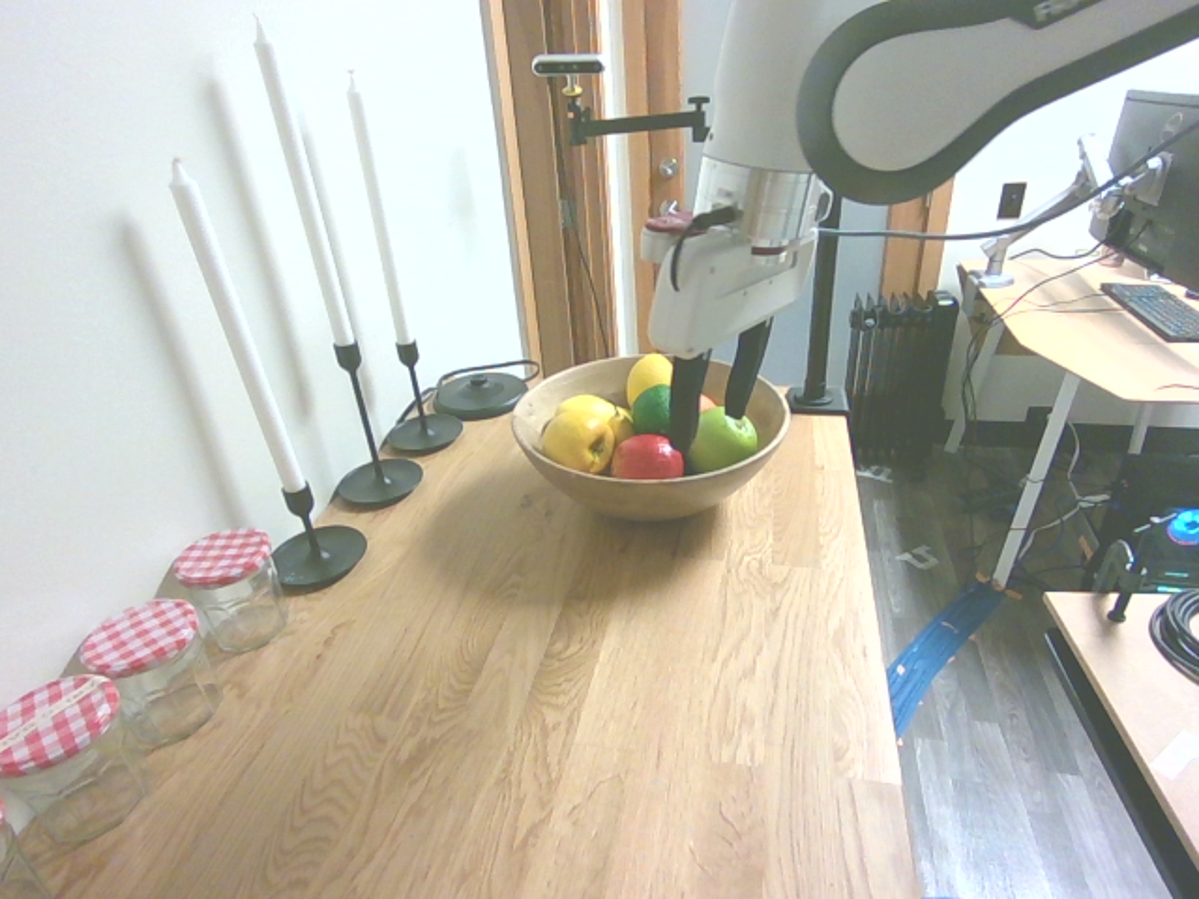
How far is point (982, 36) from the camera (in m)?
0.359
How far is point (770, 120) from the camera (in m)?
0.484
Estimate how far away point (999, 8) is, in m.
0.353
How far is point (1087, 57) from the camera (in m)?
0.351
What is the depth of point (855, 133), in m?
0.388
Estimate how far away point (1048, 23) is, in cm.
35.0
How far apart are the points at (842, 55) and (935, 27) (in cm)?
4.4
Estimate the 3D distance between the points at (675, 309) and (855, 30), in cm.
19.0
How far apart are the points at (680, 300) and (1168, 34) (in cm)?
27.7
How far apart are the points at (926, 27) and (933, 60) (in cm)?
1.7
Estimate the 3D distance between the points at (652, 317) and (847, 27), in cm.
20.5
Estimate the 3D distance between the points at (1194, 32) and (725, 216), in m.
0.256
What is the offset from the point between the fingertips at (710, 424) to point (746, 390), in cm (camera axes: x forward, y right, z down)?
1.3, 3.3, -3.0
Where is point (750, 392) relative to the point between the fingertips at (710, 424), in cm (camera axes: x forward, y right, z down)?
1.6, 3.7, -2.9
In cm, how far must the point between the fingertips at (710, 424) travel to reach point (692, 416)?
6.1
